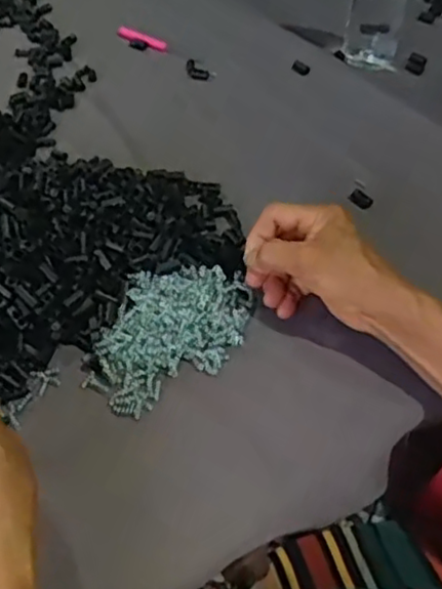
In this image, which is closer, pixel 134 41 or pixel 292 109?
pixel 292 109

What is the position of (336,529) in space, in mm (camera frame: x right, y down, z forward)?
(84, 171, 502)

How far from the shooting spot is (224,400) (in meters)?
0.466

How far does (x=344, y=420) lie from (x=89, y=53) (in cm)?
49.4

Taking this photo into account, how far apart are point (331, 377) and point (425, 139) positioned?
0.935 feet

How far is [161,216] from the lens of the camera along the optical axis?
52.2cm

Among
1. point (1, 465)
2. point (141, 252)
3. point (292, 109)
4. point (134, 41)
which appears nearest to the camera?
point (1, 465)

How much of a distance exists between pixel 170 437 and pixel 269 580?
13.8cm

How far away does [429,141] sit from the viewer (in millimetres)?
640

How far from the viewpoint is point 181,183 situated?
58.4 cm

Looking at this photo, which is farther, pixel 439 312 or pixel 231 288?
pixel 231 288

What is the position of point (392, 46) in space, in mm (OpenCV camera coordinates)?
(195, -284, 782)

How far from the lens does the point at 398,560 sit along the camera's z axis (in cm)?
48.7

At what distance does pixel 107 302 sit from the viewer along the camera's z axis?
49.0cm

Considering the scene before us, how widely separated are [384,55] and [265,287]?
41.3cm

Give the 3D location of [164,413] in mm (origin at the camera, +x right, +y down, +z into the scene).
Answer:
(-38, 80, 453)

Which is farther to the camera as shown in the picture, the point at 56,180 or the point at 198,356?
the point at 56,180

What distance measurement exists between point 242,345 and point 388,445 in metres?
0.118

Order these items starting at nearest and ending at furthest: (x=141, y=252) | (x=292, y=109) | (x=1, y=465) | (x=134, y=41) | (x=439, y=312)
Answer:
(x=1, y=465)
(x=439, y=312)
(x=141, y=252)
(x=292, y=109)
(x=134, y=41)

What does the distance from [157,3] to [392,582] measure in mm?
657

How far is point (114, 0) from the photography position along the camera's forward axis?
0.819 m

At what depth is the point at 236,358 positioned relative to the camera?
0.481 metres

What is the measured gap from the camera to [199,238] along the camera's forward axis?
0.534 metres
